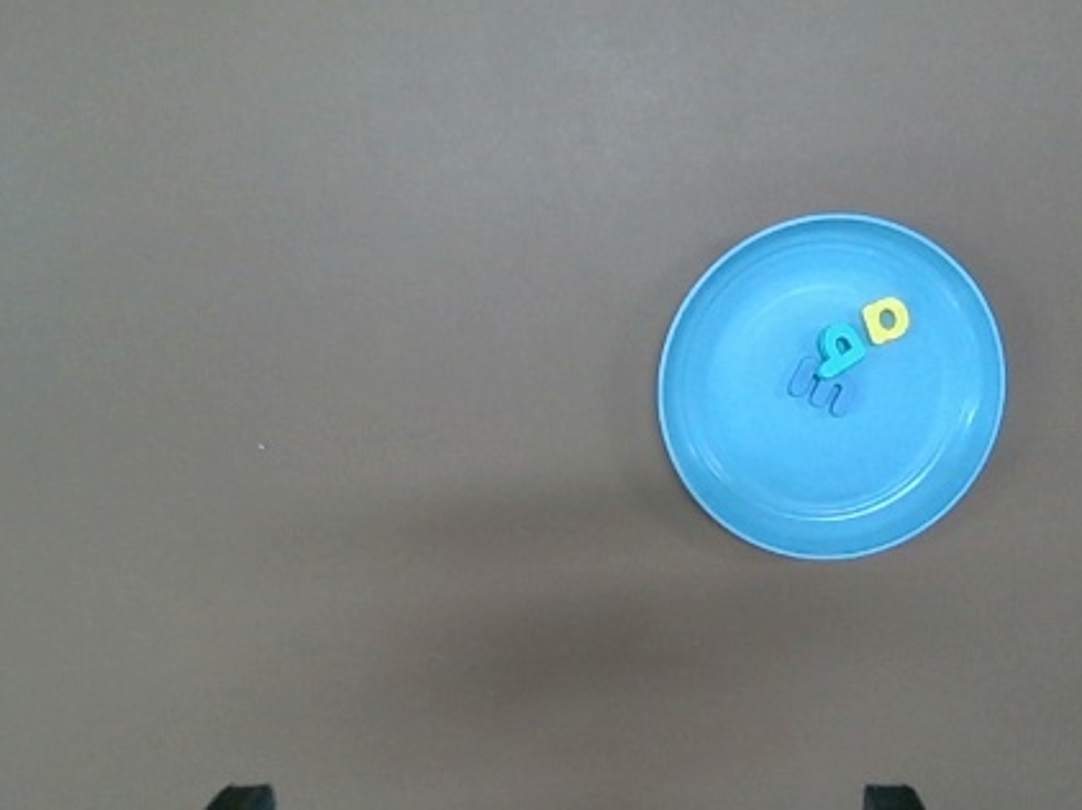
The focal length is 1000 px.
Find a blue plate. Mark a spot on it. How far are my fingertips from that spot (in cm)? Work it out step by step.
Where the fingertips would meet: pixel (573, 807), depth ≈ 16.4 cm
Blue plate: pixel (814, 470), depth ≈ 58.5 cm
Ahead = object depth - fingertip depth = 58.5 - 16.4 = 42.1 cm
Right of the fingertips ≈ 11.5 cm
Down from the fingertips ≈ -3.9 cm
Total distance = √(ahead² + right² + down²) = √(42.1² + 11.5² + (-3.9)²) = 43.8 cm
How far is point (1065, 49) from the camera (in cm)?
55.4
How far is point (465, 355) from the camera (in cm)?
57.9
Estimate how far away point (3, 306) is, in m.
0.571
